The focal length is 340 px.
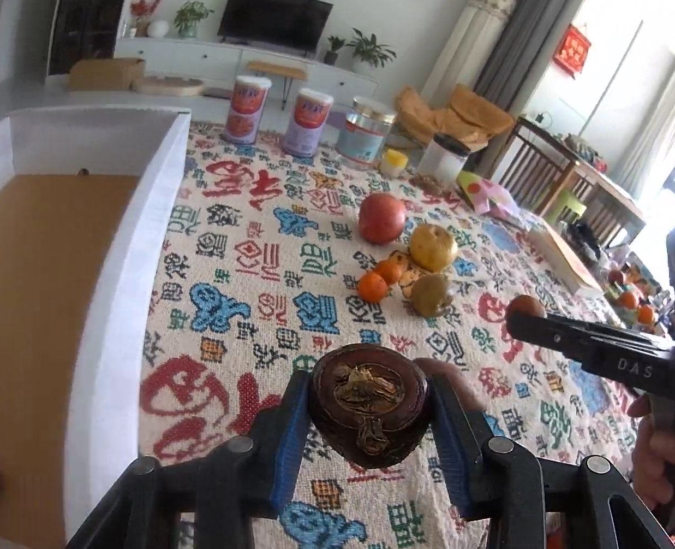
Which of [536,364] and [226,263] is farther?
[536,364]

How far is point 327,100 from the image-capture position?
1.755 feet

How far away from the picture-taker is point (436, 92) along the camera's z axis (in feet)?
8.426

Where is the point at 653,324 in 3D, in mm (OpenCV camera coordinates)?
(968, 139, 684)

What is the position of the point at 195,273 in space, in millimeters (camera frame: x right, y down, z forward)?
(-146, -2, 324)

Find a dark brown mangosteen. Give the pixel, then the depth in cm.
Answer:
(369, 407), 10.1 cm

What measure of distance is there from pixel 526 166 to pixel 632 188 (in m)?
1.570

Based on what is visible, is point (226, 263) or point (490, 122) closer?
point (226, 263)

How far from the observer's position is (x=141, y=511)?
5.1cm

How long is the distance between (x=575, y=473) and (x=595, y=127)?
3521 millimetres

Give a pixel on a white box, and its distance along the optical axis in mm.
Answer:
(116,281), 169 mm

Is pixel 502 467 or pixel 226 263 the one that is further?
pixel 226 263

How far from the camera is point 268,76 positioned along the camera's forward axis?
7.779 ft

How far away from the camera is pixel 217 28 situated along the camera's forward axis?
2.169 meters

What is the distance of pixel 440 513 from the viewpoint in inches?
8.37

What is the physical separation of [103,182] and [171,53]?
2.691 metres

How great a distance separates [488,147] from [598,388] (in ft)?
8.348

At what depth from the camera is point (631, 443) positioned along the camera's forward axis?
0.318 metres

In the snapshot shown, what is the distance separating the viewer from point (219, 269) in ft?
1.113
